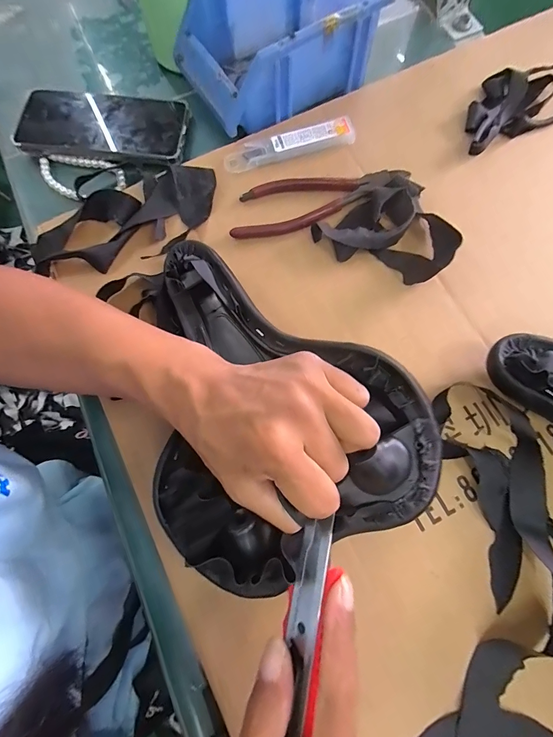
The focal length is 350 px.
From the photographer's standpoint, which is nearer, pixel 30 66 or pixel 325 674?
pixel 325 674

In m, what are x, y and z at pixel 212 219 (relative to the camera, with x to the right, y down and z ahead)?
(-0.059, -0.137, 0.324)

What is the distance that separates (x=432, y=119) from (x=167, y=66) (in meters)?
0.30

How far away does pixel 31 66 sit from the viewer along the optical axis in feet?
1.36

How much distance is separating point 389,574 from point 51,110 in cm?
52.6

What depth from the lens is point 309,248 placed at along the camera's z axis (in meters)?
0.31

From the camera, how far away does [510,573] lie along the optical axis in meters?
0.25

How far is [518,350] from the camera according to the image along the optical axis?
0.25 metres

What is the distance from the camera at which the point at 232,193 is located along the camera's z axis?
0.33 m

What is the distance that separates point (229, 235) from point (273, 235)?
40 millimetres

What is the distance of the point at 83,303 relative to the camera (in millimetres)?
219

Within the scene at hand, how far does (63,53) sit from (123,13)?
92mm

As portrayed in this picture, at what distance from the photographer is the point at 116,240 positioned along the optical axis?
309mm

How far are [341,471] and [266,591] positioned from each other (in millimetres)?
92

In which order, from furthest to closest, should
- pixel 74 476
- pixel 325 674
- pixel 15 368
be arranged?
pixel 74 476
pixel 15 368
pixel 325 674

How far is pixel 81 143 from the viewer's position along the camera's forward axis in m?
0.35

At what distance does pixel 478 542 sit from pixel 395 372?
150mm

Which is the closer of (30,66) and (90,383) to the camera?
(90,383)

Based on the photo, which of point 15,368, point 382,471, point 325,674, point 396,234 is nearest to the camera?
point 325,674

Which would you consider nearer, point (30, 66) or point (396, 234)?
point (396, 234)

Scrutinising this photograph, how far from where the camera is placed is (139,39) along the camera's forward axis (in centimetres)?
41.2

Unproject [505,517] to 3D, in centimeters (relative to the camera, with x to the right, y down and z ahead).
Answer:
(16.4, 10.6, 25.3)

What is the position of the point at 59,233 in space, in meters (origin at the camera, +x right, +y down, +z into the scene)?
(-0.196, -0.122, 0.319)
